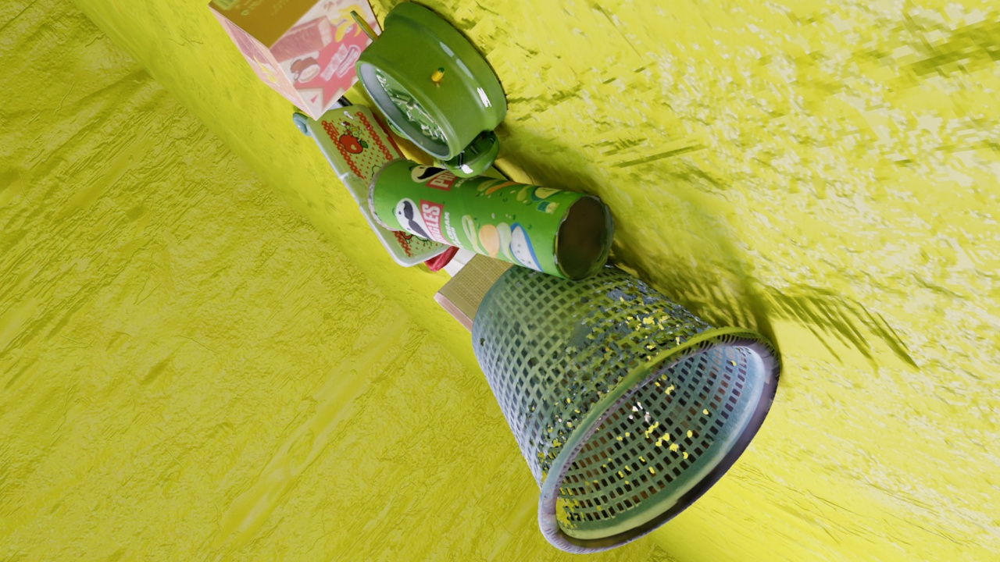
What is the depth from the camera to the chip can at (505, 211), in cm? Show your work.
Edge pixels: (368, 188), (611, 244)
Real size across the view ≈ 21.7 cm
Size in pixels = √((611 - 368)² + (244 - 188)²) = 249 px
Focal length ≈ 720 px
Distance from the camera = focal length · real size / size in pixels = 720 · 21.7 / 249 = 62.7 cm
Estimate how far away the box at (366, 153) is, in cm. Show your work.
Edge pixels: (329, 110), (444, 267)
Real size across the view ≈ 21.7 cm
Size in pixels = √((444 - 329)² + (267 - 110)²) = 195 px
Distance from the camera = focal length · real size / size in pixels = 720 · 21.7 / 195 = 80.1 cm
